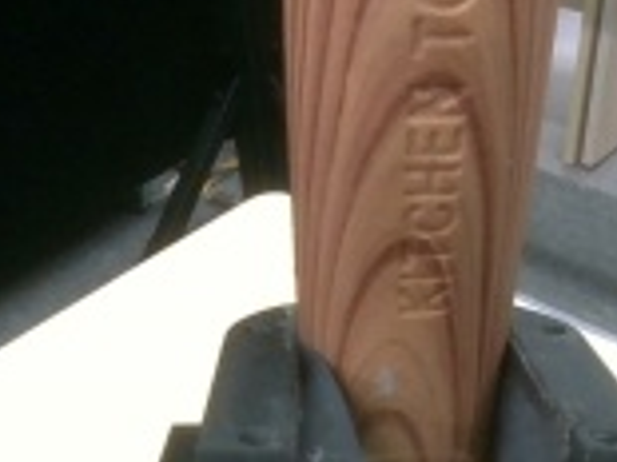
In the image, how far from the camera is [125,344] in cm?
55.5

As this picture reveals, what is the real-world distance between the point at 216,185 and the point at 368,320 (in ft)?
6.26

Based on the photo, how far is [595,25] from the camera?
1739 mm

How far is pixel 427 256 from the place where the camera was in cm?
8.4

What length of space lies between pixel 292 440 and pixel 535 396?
2.5 centimetres

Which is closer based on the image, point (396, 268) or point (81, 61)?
point (396, 268)

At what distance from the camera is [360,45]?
3.07 inches

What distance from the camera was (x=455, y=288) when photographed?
0.278 feet

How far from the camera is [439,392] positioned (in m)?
0.09

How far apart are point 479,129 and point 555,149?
1.98m

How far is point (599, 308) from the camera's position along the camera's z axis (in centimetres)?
155.8

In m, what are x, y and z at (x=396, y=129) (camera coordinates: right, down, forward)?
(0.008, -0.009, 0.080)

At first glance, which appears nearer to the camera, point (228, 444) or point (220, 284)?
point (228, 444)

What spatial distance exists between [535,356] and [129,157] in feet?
4.95

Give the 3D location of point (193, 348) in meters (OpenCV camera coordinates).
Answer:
(-0.073, 0.075, 0.546)

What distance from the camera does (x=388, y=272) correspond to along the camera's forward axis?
8.5 cm

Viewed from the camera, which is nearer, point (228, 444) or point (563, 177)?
point (228, 444)

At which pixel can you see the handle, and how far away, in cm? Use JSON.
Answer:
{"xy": [427, 141], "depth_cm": 8.0}
